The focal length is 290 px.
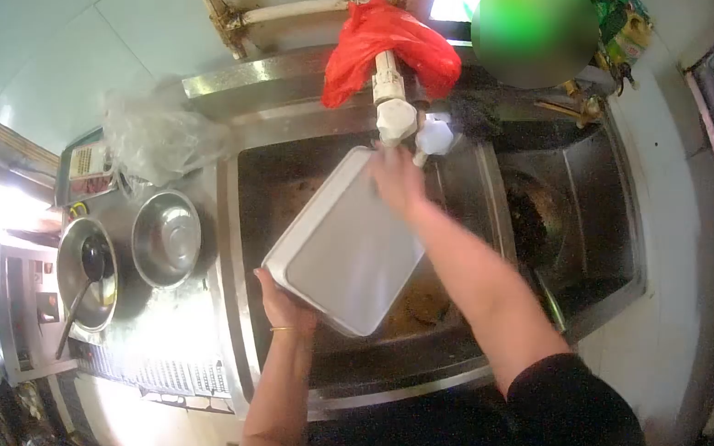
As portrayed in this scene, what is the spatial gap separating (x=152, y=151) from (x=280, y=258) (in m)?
0.321

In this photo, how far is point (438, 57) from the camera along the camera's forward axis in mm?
363

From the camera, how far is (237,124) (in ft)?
1.747

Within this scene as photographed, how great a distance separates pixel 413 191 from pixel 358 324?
0.239 metres

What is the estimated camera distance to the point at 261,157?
719mm

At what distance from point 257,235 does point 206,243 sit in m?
0.241

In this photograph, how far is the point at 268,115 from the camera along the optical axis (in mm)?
540

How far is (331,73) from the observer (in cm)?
37.9

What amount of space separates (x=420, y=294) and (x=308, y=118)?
0.516 m

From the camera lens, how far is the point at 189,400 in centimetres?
108.7

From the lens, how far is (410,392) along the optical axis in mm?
468

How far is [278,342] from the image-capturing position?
39.1 centimetres

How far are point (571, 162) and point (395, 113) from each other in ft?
2.939

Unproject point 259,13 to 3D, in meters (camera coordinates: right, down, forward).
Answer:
(-0.153, -0.332, 0.341)

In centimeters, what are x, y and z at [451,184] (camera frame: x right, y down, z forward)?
(25.2, -9.9, 71.9)

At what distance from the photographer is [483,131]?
547 mm

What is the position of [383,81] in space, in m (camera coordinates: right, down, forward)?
(0.034, -0.173, 0.317)
